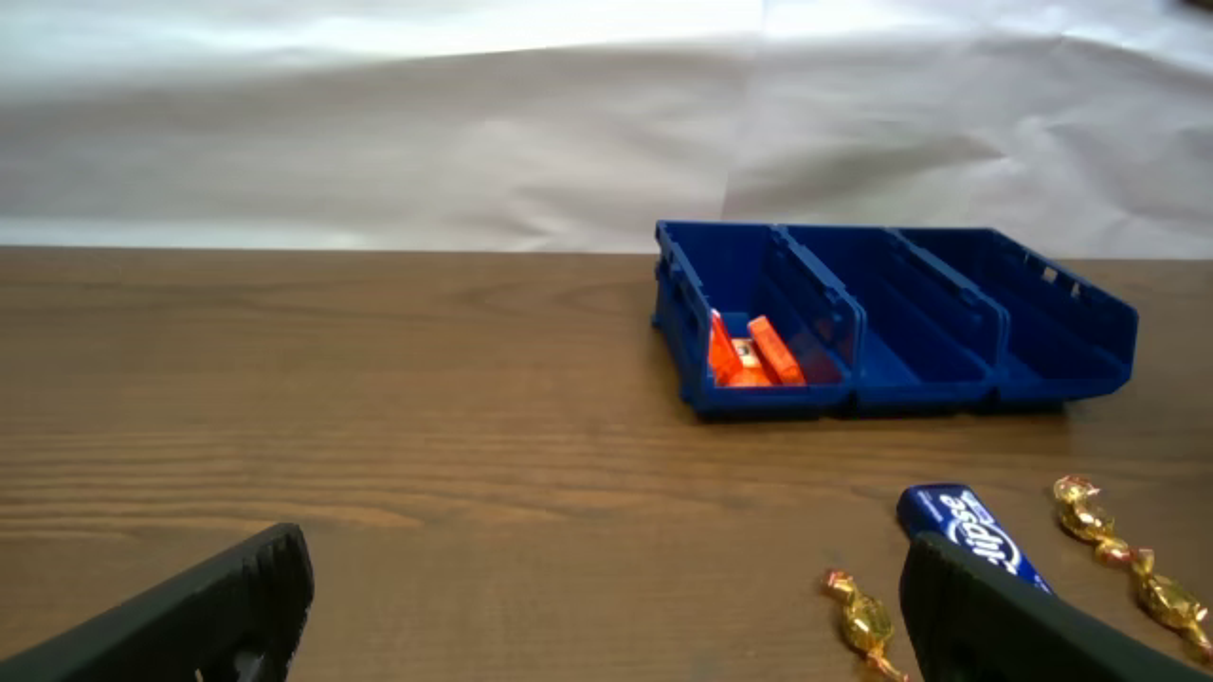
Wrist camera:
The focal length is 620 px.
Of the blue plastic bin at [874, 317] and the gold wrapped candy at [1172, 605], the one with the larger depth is the blue plastic bin.
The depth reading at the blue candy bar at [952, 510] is 12 inches.
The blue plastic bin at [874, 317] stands 3 inches high.
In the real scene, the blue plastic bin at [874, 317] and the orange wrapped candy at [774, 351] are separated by 6 inches, point to point.
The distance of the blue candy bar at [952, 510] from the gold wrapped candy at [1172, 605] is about 4 inches.
